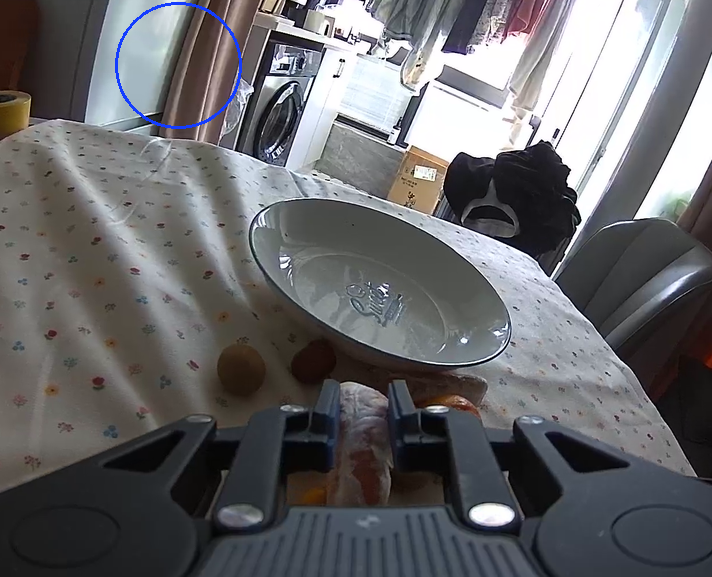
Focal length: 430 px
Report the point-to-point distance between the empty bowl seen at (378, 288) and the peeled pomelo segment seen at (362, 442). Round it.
~23 centimeters
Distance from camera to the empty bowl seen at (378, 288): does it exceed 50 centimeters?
No
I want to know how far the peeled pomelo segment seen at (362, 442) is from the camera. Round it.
Around 12 centimeters.
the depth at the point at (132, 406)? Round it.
The depth is 18 centimeters.
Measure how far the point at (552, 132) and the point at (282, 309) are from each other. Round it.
The distance is about 227 centimeters.
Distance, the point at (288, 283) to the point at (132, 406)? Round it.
Somewhere around 13 centimeters.
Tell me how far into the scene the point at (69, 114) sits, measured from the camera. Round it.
I'd say 75 centimeters.
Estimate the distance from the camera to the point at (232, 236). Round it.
I'd estimate 34 centimeters.
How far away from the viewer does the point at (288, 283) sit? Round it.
28 centimeters from the camera.
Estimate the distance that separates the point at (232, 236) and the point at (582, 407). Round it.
About 32 centimeters, straight-line.
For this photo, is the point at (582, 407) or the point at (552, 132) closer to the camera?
Looks like the point at (582, 407).
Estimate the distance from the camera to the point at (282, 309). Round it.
28 centimeters.
